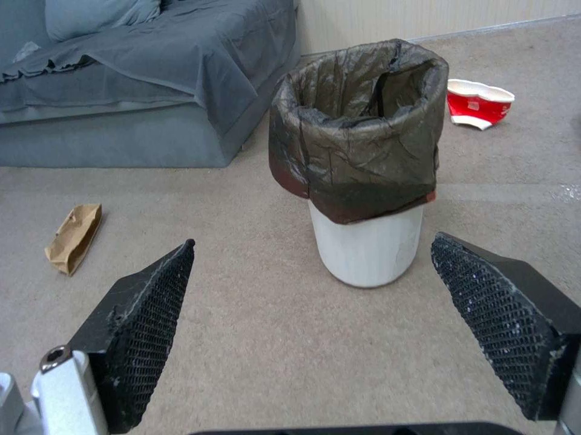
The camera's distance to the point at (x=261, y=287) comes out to 62.1cm.
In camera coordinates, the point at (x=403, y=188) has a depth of 42.8cm.
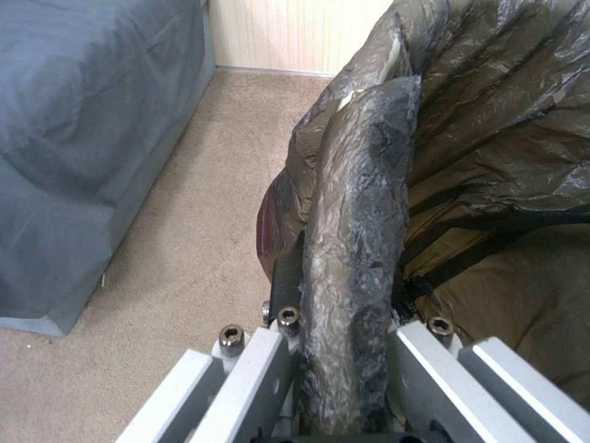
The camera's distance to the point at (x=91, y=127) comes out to 47.9cm.
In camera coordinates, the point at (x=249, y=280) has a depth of 60.8cm.
